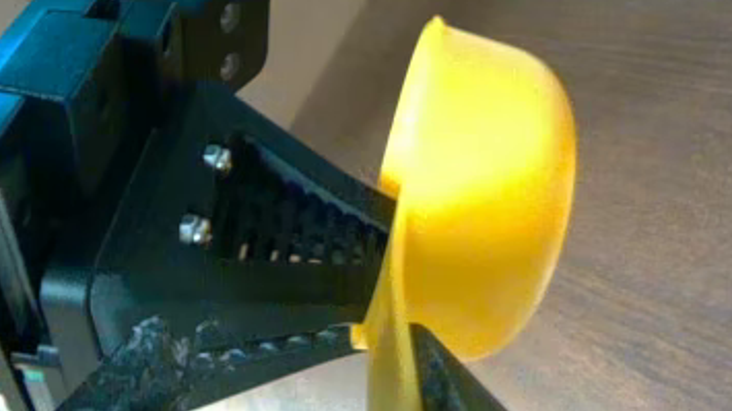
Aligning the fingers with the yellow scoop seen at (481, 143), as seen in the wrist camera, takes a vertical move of 2 centimetres up.
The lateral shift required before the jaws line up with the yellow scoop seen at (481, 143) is 3 centimetres right.
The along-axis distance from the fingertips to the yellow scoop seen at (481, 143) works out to 3 centimetres.
